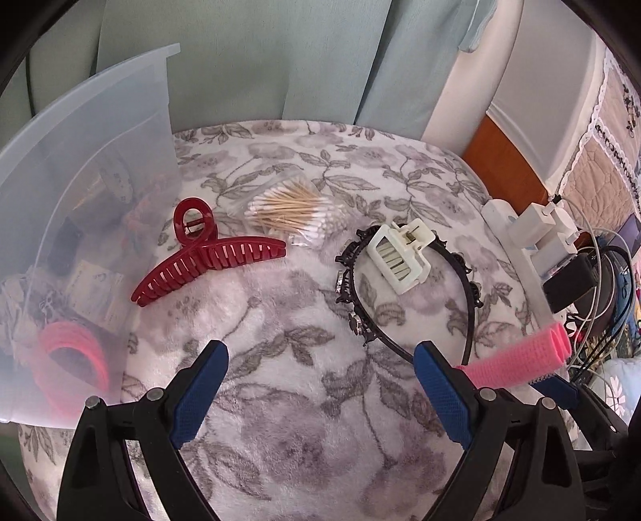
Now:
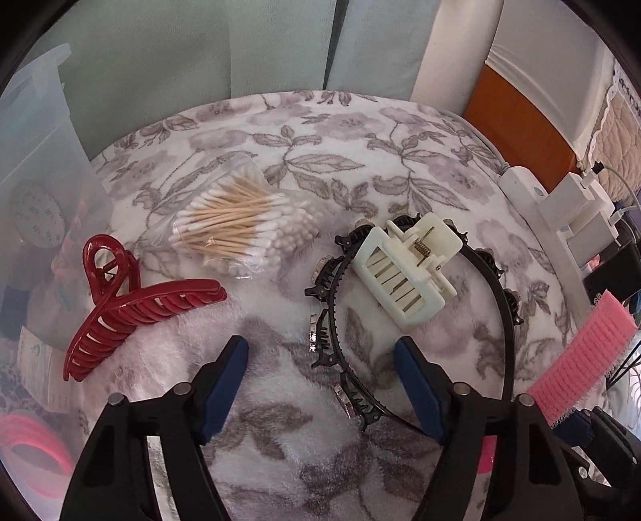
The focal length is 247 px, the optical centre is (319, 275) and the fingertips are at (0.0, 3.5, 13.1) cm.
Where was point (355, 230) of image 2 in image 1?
[370, 228]
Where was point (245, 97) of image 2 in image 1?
[293, 120]
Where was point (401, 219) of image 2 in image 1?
[400, 224]
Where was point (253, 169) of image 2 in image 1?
[305, 179]
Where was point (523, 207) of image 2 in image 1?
[498, 230]
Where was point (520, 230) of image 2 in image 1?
[492, 246]
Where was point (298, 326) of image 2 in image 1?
[330, 280]
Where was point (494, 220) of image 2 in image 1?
[471, 236]
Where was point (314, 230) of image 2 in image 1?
[344, 224]
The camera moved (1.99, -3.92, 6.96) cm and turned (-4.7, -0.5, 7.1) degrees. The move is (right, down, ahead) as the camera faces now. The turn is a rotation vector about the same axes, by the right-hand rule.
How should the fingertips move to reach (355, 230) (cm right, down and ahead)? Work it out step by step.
In image 1: (370, 228)
Lens distortion: small
Corrected for the turn = (370, 228) rotated by (4.7, 0.5, -7.1) degrees = (366, 200)
Shift in y = 200 − 230 = -30 px
Pixels from centre = 200 − 275 = -75 px
Depth = (focal length × move down − pixels from centre × move ahead) ÷ shift = (247 × (-3.92) − (-75) × 6.96) ÷ (-30) = (-968.24 − (-522)) ÷ (-30) = -446.24 ÷ (-30) = 14.9 cm
Right of the camera = (x − centre x) × depth ÷ focal length = (355 − 319) × 14.9 ÷ 247 = 2.2 cm
Down from the camera = (y − centre y) × depth ÷ focal length = (230 − 275) × 14.9 ÷ 247 = -2.7 cm
From the fingertips = (right, down, depth) − fingertips = (2.2, -2.7, 14.9) − (0.0, 3.5, 13.1) = (2.2, -6.2, 1.8) cm
If I closed now, would that point be between the fingertips? no
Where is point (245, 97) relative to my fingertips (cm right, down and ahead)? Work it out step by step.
In image 1: (293, 120)
Lens distortion: too large to triangulate
Depth ≈ 21.8 cm
Right of the camera ≈ -8.4 cm
Down from the camera ≈ -20.4 cm
From the fingertips = (right, down, depth) − fingertips = (-8.4, -20.4, 21.8) − (0.0, 3.5, 13.1) = (-8.4, -23.9, 8.7) cm
If I closed now, would that point be between the fingertips? no
